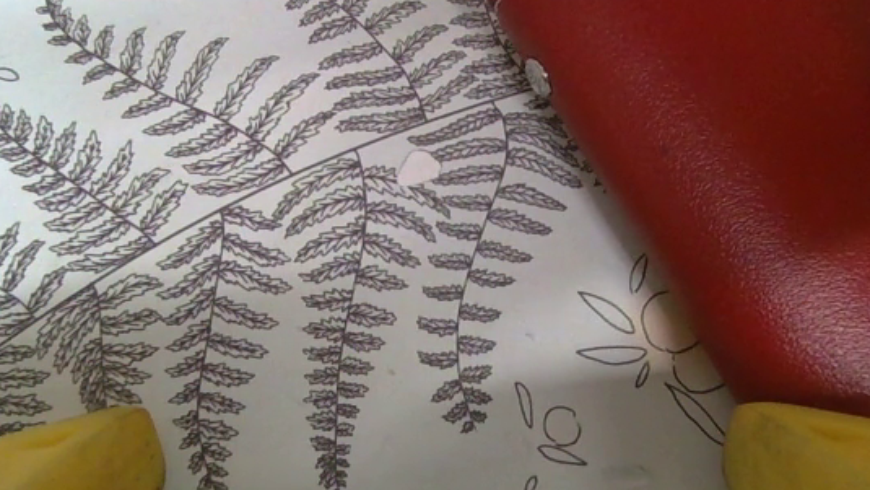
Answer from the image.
How far is the red card holder at <730, 21> in front of your fingers, counting only the gripper's forward direction? Reply in plain English.
Answer:
The red card holder at <730, 21>: 1.1 inches.
How much lateral travel brings the tool tip in line with the red card holder at <730, 21>? Reply in plain English.
Answer:
1.6 inches right, more or less.
Where is the red card holder at <730, 21> vertically relative to where my hand is pointing, in the wrist camera image? Reply in plain English.
Answer:
Around 2.1 inches up, I think.
